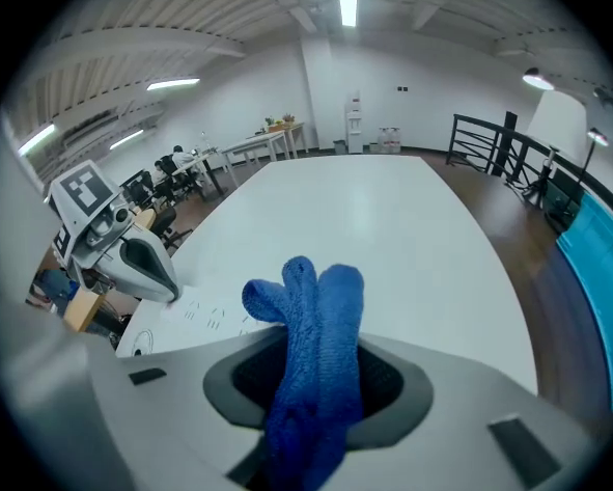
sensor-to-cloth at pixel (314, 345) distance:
3 inches
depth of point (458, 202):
10 inches
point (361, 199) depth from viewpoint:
12 inches
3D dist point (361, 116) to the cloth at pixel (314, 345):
142 inches
